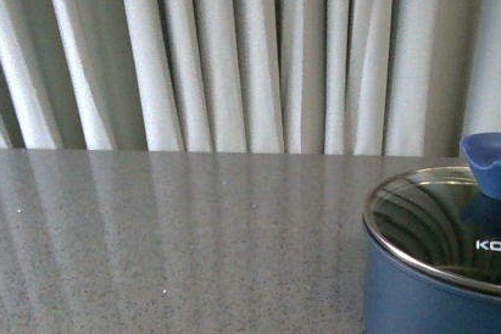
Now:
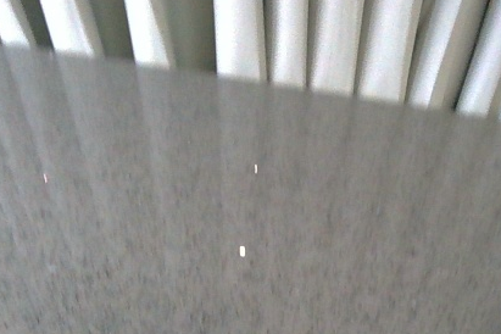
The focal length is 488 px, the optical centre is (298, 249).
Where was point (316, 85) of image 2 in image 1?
[219, 151]
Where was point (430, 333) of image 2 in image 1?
[279, 257]
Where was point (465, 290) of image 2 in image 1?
[307, 237]
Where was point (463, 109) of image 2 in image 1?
[327, 150]
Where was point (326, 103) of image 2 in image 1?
[229, 162]
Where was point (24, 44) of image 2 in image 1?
[3, 146]
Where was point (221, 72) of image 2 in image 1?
[151, 150]
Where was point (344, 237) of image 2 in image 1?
[228, 220]
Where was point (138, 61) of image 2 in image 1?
[88, 148]
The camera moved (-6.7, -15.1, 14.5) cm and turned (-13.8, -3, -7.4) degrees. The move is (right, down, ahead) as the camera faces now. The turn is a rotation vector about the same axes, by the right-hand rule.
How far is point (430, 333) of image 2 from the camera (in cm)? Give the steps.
In image 1: (279, 257)
Lens distortion: small
Without the rotation = (279, 257) rotated by (13.8, 3, 7.4) degrees = (311, 137)
Shift in y = 137 − 333 = -196 px
Pixels from centre = 137 − 249 = -112 px
Depth = (focal length × move down − pixels from centre × move ahead) ÷ shift = (488 × (-15.1) − (-112) × 14.5) ÷ (-196) = (-7368.8 − (-1624)) ÷ (-196) = -5744.8 ÷ (-196) = 29.3 cm
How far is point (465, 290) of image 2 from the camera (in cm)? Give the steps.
In image 1: (307, 237)
Lens distortion: small
Without the rotation = (307, 237) rotated by (13.8, 3, 7.4) degrees = (343, 119)
Shift in y = 119 − 290 = -171 px
Pixels from centre = 119 − 249 = -130 px
Depth = (focal length × move down − pixels from centre × move ahead) ÷ shift = (488 × (-15.1) − (-130) × 14.5) ÷ (-171) = (-7368.8 − (-1885)) ÷ (-171) = -5483.8 ÷ (-171) = 32.1 cm
